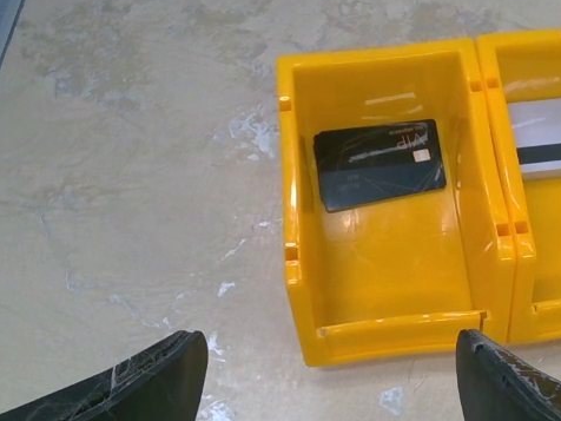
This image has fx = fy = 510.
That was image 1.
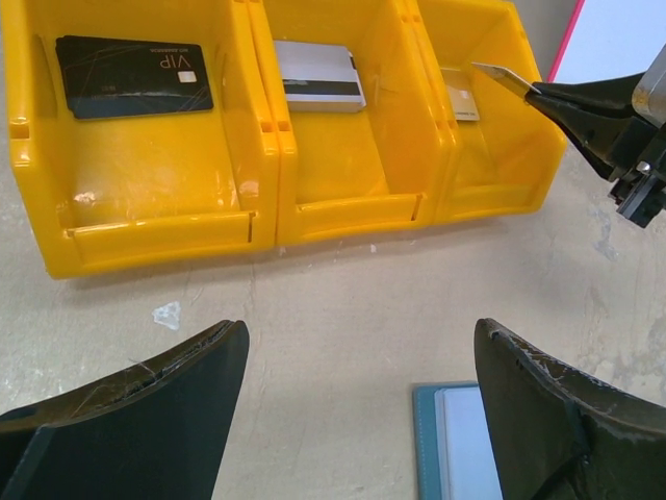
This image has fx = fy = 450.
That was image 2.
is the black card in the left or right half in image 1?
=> right
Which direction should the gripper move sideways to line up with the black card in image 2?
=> left
